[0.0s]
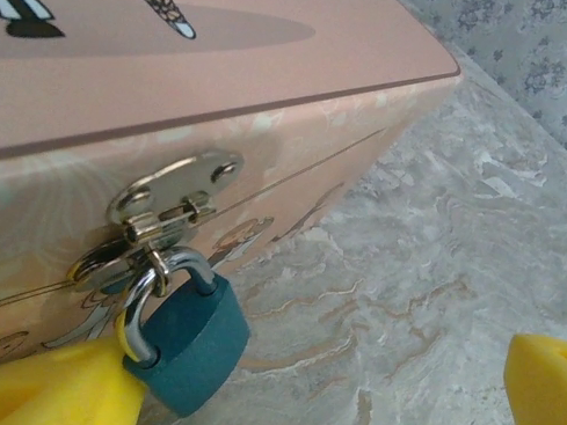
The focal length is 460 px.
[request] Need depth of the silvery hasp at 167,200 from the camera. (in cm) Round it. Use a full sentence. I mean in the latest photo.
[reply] By my estimate, the silvery hasp at 167,200 is 7 centimeters from the camera.
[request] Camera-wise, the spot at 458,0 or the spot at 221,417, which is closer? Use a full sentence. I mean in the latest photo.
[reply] Checking the spot at 458,0 against the spot at 221,417, the one with less depth is the spot at 221,417.
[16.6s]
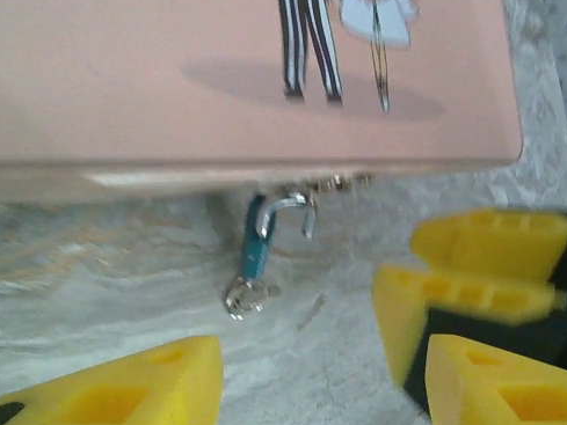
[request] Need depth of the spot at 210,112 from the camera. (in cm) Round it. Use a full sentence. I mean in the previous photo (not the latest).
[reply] The estimated depth of the spot at 210,112 from the camera is 6 centimeters.
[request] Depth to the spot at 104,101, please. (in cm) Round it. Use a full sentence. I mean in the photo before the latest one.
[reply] Measured from the camera, the spot at 104,101 is 6 centimeters away.
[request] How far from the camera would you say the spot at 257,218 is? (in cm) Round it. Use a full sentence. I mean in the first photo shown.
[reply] In camera coordinates, the spot at 257,218 has a depth of 12 centimeters.
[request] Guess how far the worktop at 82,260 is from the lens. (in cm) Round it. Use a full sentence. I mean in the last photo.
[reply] Along the camera's viewing axis, the worktop at 82,260 is 16 centimeters out.
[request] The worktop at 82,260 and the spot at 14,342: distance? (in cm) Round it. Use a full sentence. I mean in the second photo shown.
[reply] The vector from the worktop at 82,260 to the spot at 14,342 has a length of 3 centimeters.
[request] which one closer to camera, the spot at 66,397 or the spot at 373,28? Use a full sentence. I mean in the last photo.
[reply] Of the two, the spot at 66,397 and the spot at 373,28, the one nearest the camera is the spot at 66,397.
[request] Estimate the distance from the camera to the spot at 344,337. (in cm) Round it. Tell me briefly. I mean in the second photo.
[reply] The scene depth at the spot at 344,337 is 24 centimeters.
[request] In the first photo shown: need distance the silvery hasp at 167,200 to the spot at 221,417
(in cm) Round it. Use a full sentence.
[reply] As the crow flies, the silvery hasp at 167,200 to the spot at 221,417 is 8 centimeters.
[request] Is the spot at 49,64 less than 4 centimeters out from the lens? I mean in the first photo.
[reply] nope
